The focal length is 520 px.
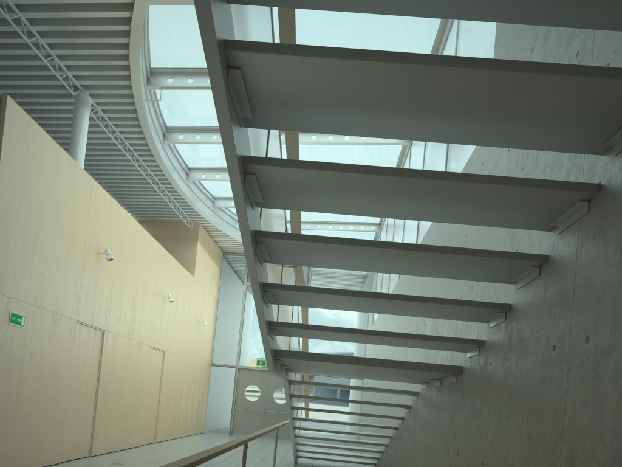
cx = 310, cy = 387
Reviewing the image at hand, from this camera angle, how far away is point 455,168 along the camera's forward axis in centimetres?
525

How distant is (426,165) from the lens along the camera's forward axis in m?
7.20

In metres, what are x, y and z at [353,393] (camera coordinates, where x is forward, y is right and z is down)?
(15.93, 1.32, 0.17)

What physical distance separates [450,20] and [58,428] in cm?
726

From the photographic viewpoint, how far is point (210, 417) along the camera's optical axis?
1603 cm

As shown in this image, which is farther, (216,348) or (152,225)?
(216,348)

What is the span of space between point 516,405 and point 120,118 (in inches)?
315

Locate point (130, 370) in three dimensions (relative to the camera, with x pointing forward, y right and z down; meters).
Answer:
(9.50, -3.33, -0.33)

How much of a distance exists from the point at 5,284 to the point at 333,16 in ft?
16.7

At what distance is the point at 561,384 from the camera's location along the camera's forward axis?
7.71ft

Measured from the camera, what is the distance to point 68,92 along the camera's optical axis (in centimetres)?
736

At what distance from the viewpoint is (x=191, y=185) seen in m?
11.3

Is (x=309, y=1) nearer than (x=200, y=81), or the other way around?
(x=309, y=1)

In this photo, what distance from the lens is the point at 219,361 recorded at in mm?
16073

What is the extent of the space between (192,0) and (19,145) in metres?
2.56

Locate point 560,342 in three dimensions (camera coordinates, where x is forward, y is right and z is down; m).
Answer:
(2.40, 1.16, -0.21)

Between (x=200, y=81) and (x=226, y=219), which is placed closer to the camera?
(x=200, y=81)

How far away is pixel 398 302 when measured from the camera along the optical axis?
10.5ft

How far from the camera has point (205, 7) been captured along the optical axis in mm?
1547

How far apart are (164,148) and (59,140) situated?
5.76ft

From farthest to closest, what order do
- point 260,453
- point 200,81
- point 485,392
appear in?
point 260,453 > point 200,81 > point 485,392

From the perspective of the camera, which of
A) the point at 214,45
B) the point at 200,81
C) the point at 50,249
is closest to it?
the point at 214,45

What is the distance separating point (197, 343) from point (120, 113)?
682cm
